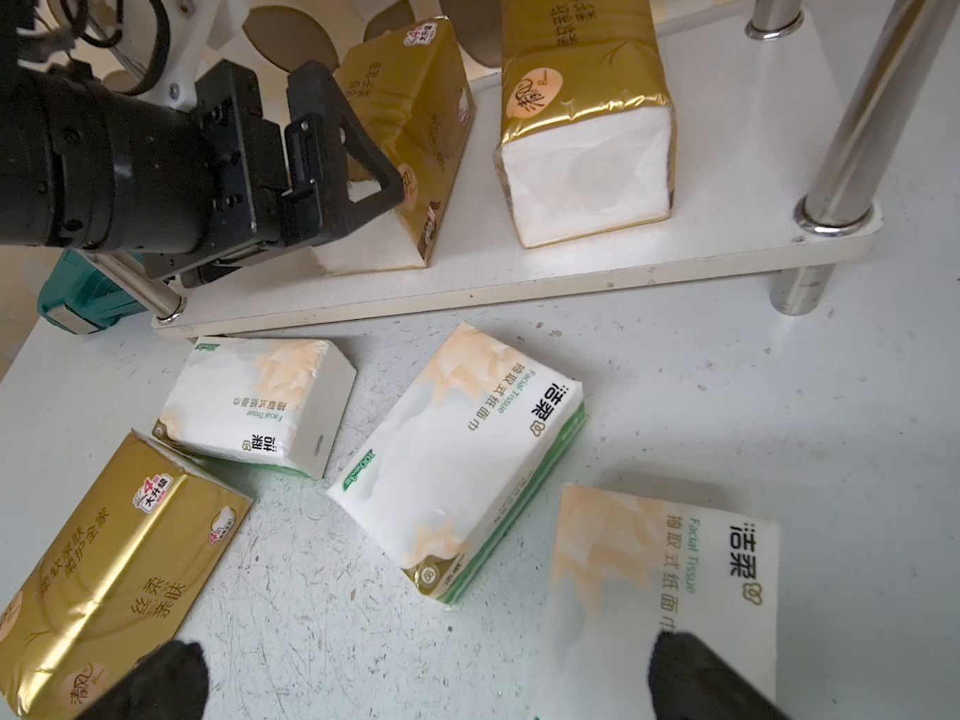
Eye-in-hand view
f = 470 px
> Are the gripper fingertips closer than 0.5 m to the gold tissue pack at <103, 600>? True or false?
true
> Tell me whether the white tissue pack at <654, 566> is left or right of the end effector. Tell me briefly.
Right, as far as I can tell.
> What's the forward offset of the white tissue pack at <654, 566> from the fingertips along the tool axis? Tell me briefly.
About 0.093 m, forward only.
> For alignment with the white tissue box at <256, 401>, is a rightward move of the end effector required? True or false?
false
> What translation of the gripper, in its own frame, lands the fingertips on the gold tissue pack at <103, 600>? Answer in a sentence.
The fingertips will meet the gold tissue pack at <103, 600> after a gripper-frame move of 0.197 m to the left, 0.144 m down and 0.143 m forward.
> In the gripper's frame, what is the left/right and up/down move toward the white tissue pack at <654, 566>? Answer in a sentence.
You'd move 0.103 m to the right and 0.064 m down.
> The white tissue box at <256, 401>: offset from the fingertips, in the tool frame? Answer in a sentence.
The TCP reaches the white tissue box at <256, 401> after a tool-frame translation of 0.119 m to the left, 0.062 m down and 0.240 m forward.
